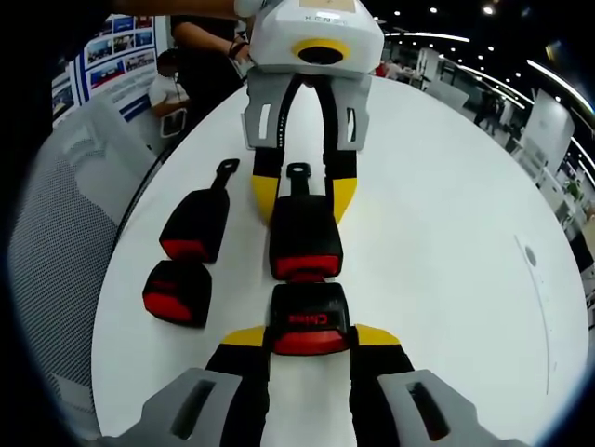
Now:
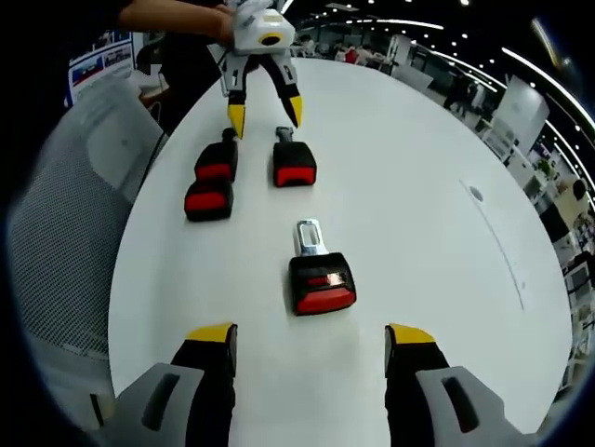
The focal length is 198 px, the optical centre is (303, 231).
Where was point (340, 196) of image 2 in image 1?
[374, 298]
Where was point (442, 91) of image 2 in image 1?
[473, 108]
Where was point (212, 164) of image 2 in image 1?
[181, 238]
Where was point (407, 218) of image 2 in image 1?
[458, 325]
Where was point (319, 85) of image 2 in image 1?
hidden
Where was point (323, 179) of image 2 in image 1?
[350, 265]
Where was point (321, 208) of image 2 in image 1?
hidden
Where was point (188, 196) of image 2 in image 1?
[146, 292]
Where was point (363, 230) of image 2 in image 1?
hidden
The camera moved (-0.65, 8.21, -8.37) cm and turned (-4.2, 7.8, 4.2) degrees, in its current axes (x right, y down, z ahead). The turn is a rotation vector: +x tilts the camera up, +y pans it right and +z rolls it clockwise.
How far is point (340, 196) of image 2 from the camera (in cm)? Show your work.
Same point in image 1: (374, 298)
Lens distortion: too large to triangulate
Depth by eye ≈ 23.6 cm
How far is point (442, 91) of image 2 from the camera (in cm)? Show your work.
Same point in image 1: (473, 108)
Lens distortion: too large to triangulate
Depth by eye ≈ 304.4 cm
